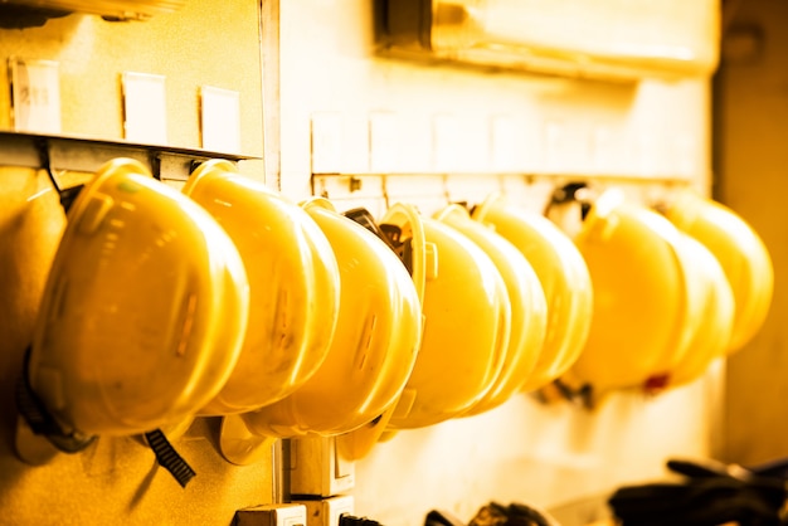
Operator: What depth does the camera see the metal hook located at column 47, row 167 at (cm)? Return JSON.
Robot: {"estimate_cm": 183}
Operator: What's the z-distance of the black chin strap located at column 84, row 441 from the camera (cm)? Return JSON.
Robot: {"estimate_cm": 183}
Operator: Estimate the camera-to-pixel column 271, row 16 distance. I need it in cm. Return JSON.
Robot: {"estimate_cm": 218}
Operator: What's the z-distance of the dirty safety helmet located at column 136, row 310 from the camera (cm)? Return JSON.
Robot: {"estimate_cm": 171}
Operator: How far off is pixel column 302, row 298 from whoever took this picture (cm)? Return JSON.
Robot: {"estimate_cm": 185}
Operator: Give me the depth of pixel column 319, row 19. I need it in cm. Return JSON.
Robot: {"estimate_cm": 227}
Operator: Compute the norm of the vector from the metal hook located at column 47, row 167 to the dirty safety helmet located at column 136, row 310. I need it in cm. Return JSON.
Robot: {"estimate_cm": 21}
